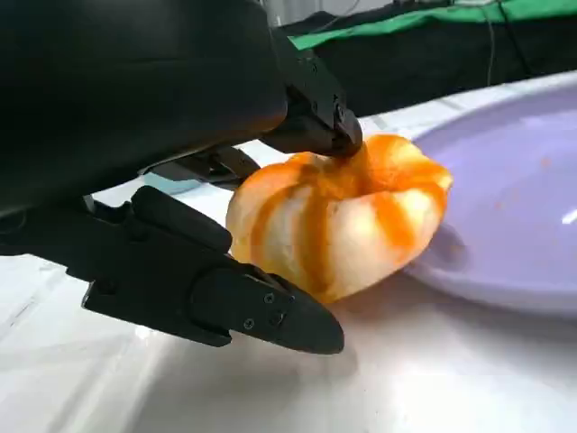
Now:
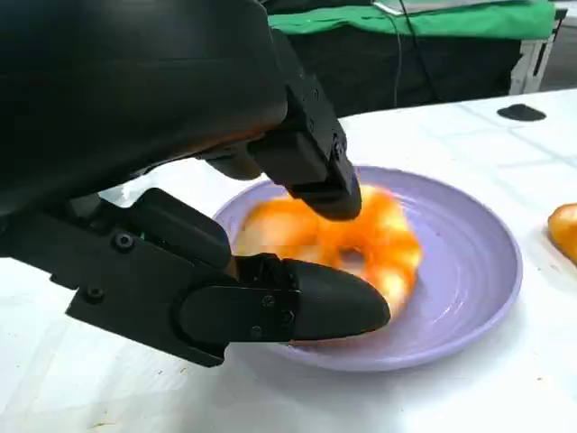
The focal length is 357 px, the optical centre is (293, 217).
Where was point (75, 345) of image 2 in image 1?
hidden
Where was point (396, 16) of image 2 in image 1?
[486, 4]
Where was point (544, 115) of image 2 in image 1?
out of view
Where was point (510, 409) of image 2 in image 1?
out of view
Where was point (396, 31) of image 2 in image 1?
[486, 18]
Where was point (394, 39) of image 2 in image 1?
[485, 27]
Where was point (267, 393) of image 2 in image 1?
[420, 307]
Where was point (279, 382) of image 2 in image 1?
[433, 297]
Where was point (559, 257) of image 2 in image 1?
out of view
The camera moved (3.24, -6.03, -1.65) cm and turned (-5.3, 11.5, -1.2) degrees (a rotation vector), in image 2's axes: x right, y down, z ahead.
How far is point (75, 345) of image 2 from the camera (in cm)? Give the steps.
Match in image 1: hidden, so can't triangulate
Estimated depth ≈ 19.8 cm
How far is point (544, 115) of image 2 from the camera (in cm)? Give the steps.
Match in image 1: out of view, so can't triangulate
Estimated depth ≈ 45.9 cm
